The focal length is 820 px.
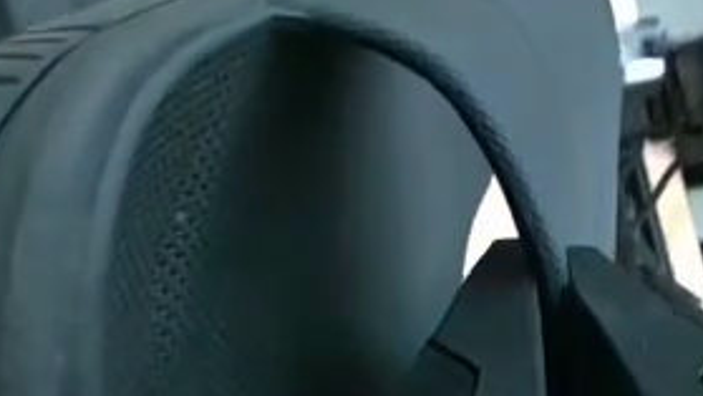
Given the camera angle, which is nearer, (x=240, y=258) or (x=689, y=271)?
(x=240, y=258)

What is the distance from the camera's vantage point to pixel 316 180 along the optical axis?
129 mm

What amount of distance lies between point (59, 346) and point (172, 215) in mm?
28

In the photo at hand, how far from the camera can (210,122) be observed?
111 mm

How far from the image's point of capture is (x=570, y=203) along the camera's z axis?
10.7cm

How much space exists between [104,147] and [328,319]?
54mm

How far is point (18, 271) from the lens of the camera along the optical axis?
0.275ft

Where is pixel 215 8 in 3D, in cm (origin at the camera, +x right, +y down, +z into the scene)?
(-1.7, -2.4, 10.4)

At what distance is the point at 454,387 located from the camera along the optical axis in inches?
2.67

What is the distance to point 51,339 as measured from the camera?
0.276 feet

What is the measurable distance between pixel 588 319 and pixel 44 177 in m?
0.057

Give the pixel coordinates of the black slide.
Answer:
(144, 198)

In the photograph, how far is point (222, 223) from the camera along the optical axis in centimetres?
11.7

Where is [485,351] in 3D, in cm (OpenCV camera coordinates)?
(1.2, 1.4, 7.4)

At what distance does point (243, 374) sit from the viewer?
0.402ft
